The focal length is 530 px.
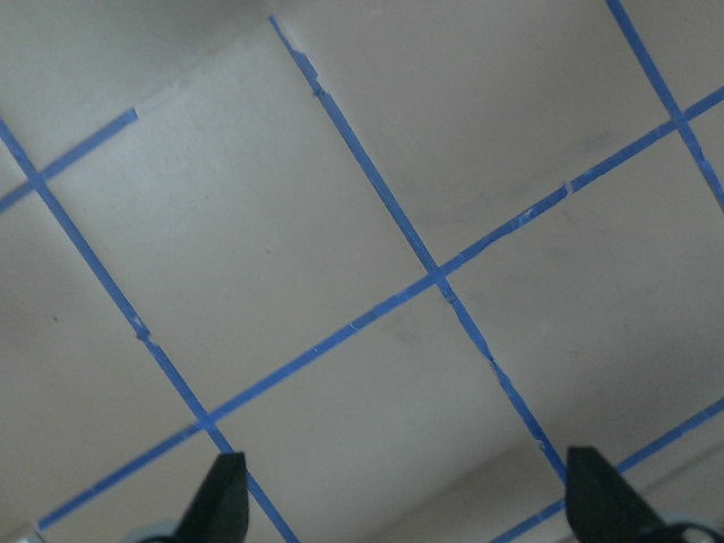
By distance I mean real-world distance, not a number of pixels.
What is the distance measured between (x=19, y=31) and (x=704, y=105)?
56.9 cm

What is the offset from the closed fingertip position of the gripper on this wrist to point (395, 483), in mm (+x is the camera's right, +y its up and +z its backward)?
(16, -133, -314)

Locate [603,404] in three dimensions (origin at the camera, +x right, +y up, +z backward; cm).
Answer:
(21.2, -11.8, -46.7)

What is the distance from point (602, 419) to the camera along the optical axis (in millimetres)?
468

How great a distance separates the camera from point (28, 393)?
1.512 feet

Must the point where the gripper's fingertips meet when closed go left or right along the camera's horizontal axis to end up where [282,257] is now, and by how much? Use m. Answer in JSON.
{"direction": "left", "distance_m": 0.082}

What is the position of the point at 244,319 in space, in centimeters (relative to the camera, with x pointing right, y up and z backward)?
(-10.3, -4.1, -45.5)

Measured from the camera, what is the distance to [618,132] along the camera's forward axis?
43.9 centimetres

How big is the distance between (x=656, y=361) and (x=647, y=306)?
0.167 ft

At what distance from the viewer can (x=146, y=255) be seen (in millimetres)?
448

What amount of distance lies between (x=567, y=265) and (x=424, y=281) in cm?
12.3

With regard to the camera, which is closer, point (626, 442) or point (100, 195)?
point (100, 195)

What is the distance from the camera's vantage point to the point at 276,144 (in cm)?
43.8

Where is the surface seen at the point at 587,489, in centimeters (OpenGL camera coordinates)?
(5.6, -5.4, -13.1)

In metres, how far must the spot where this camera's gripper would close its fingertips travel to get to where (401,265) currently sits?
0.298

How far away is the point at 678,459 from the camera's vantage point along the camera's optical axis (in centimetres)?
47.4

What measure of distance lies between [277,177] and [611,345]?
0.324 m

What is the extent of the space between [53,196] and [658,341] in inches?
21.05

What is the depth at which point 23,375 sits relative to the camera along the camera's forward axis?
459 millimetres

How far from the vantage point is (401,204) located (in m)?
0.445

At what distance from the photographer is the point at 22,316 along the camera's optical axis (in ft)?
1.486

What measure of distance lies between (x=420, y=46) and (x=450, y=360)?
0.869 ft

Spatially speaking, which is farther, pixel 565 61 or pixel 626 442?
pixel 626 442

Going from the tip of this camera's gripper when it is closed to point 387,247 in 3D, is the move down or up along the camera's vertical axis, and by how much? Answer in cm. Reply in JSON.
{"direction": "up", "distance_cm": 7.9}

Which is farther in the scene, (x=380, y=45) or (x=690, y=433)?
(x=690, y=433)
